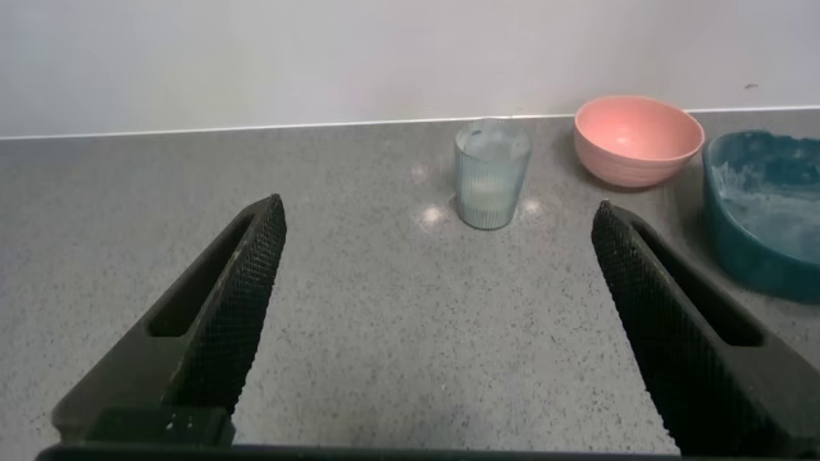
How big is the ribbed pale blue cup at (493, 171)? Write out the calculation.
Actual span: about 12.8 cm
Endpoints: (493, 119), (493, 228)
Apparent span = 228 - 119 = 109 px
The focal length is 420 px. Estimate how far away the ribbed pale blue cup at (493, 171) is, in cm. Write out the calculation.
Distance from the camera = focal length * actual span / apparent span = 420 * 12.8 / 109 = 49.3 cm
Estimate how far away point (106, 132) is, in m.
0.722
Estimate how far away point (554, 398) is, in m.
0.354
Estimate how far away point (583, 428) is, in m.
0.336
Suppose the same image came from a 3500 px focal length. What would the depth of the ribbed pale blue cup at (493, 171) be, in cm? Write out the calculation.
Distance from the camera = focal length * actual span / apparent span = 3500 * 12.8 / 109 = 411.0 cm
